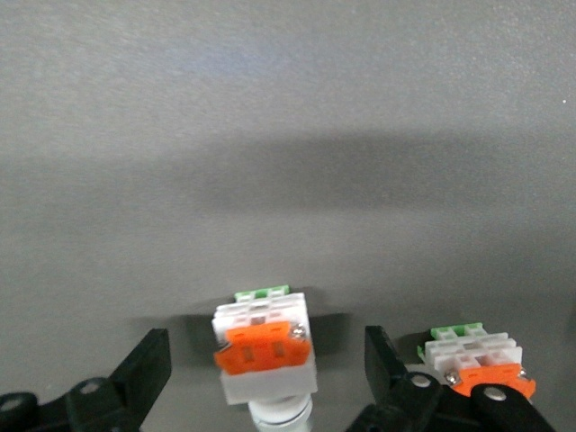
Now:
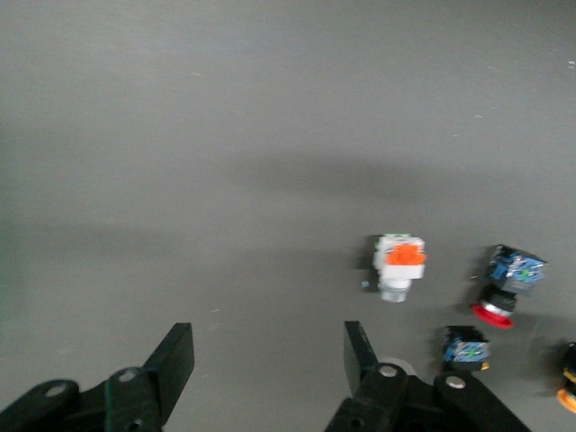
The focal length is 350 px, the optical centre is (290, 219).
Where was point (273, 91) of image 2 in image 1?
[128, 75]
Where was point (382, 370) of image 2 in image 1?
on the gripper
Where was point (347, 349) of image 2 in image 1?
on the gripper
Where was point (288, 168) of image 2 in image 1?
[202, 232]
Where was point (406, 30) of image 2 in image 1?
out of view
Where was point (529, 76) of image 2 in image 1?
out of view
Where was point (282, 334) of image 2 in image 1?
out of view
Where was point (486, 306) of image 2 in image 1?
out of view
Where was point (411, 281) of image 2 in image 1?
hidden
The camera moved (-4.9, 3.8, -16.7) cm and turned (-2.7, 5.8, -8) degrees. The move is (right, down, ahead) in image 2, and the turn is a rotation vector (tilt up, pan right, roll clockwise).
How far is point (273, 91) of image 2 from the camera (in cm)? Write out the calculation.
In image 1: (128, 75)
Lens distortion: small
Without the rotation = (128, 75) rotated by (2.7, -5.8, 8) degrees = (103, 22)
Disparity in x = 103 - 273 = -170 px
Pixels from centre = 103 - 290 = -187 px
Depth = (focal length * move right - pixels from centre * move ahead) / disparity = (350 * (-4.9) - (-187) * (-16.7)) / (-170) = (-1715 - 3122.9) / (-170) = -4837.9 / (-170) = 28.5 cm
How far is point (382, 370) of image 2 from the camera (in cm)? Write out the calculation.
In image 1: it moves with the camera, so can't triangulate
Estimated depth ≈ 11.1 cm
